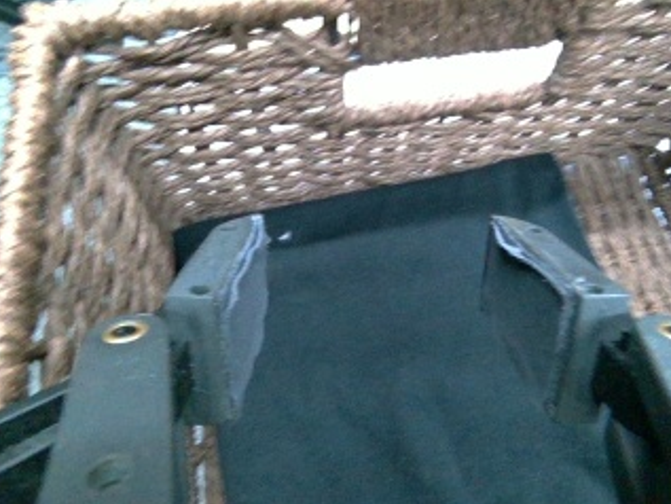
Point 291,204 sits twenty-two centimetres from the camera.
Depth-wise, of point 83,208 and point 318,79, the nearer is point 83,208.
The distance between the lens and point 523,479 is eighteen centimetres.
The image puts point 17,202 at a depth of eleven centimetres.
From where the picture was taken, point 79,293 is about twelve centimetres away.
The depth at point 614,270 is twenty-two centimetres.
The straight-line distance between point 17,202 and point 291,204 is twelve centimetres.
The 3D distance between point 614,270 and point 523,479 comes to eleven centimetres.
